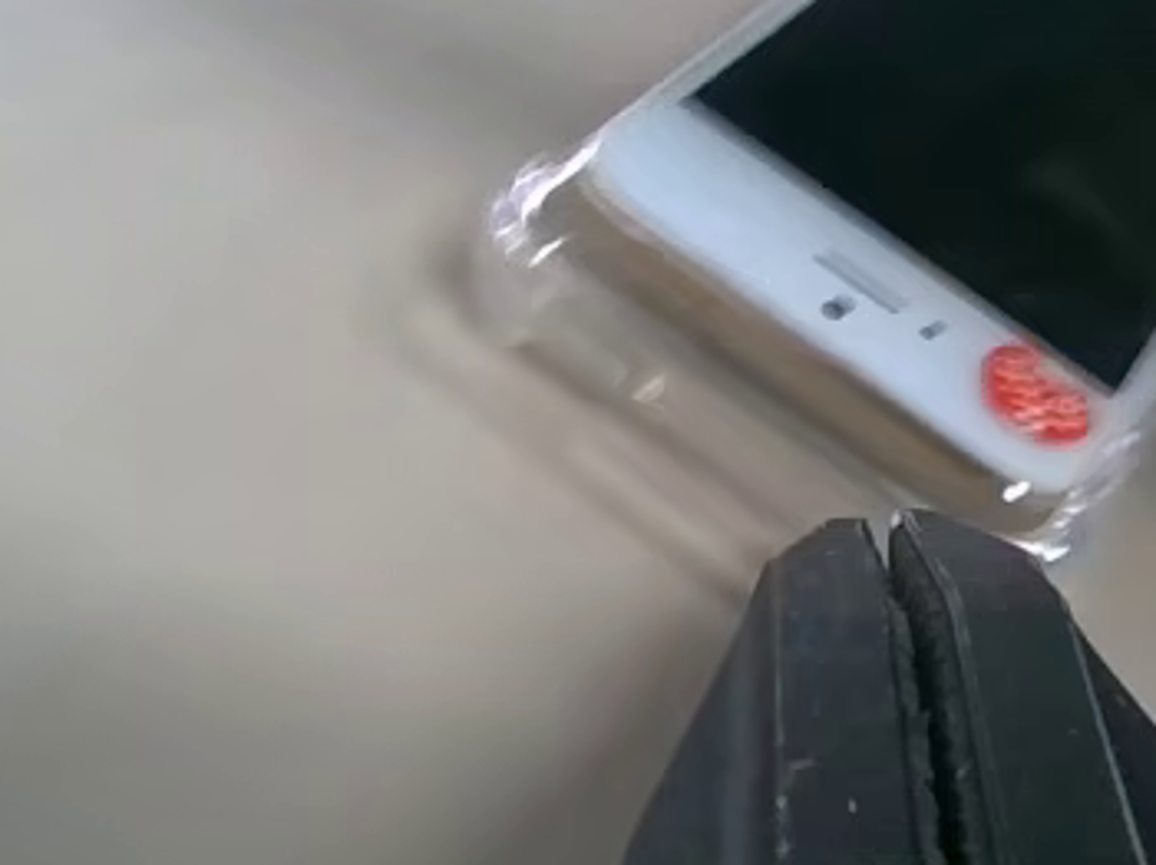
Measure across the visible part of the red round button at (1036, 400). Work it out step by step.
True size ≈ 1.2 cm
Edges: (986, 359), (1086, 441)
Size in pixels = √((1086 − 986)² + (441 − 359)²) = 129 px
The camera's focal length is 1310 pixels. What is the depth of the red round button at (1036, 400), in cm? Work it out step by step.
Depth = focal length × true size / size in pixels = 1310 × 1.2 / 129 = 12.2 cm
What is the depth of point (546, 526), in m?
0.10
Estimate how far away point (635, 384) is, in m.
0.12
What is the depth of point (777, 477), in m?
0.11
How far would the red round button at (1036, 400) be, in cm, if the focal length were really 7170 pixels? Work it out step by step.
Depth = focal length × true size / size in pixels = 7170 × 1.2 / 129 = 66.7 cm
